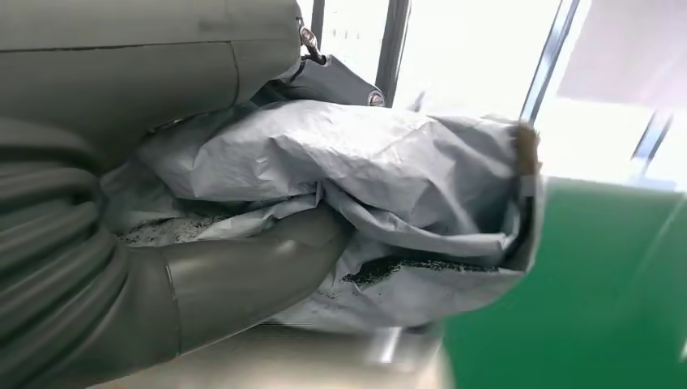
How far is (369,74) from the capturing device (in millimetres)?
2473

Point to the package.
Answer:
[364, 169]
